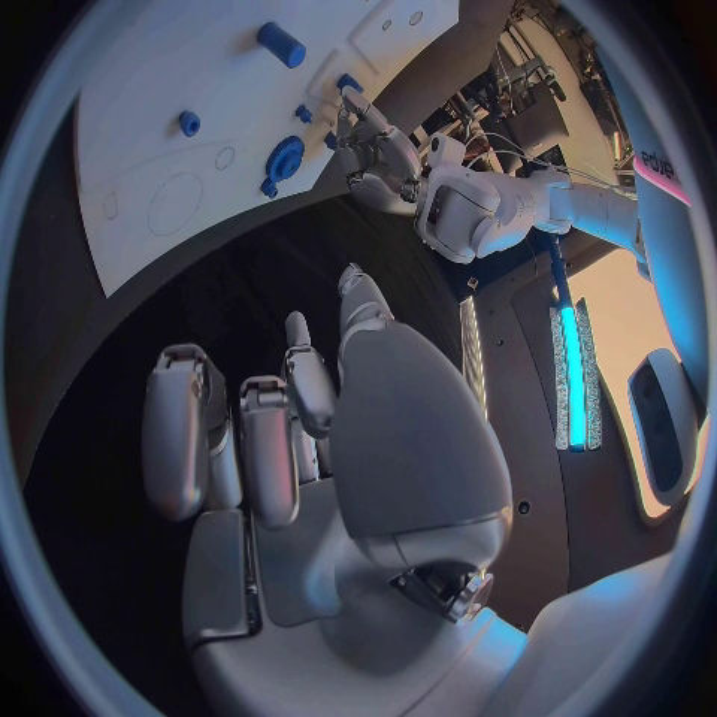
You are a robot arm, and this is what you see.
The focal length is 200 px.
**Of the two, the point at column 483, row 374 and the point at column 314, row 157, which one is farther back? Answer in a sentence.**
The point at column 483, row 374 is the more distant one.

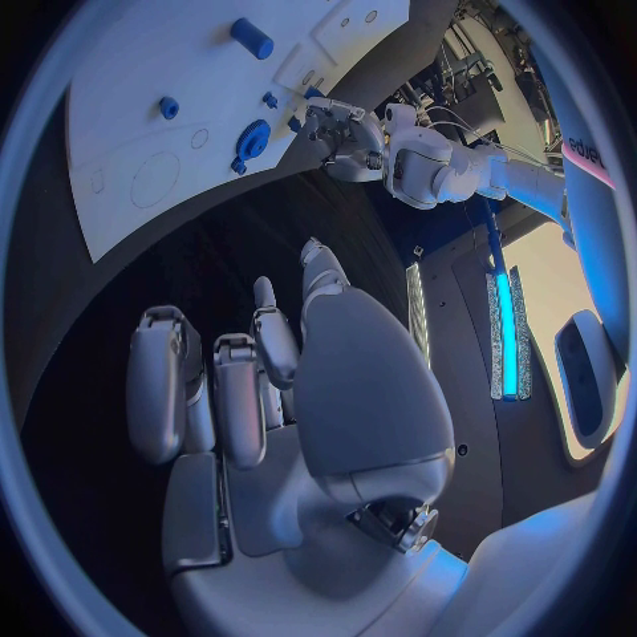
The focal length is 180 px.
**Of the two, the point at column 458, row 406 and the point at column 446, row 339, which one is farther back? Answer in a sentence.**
The point at column 446, row 339 is the more distant one.

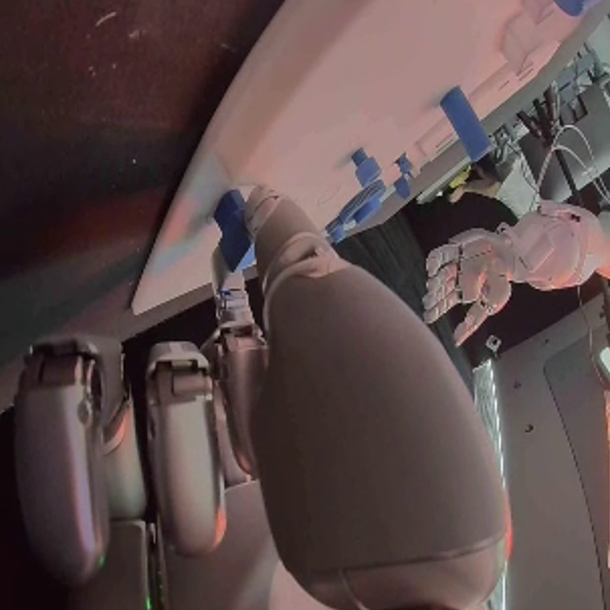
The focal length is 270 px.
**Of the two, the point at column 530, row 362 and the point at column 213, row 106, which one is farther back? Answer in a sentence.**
The point at column 530, row 362 is the more distant one.

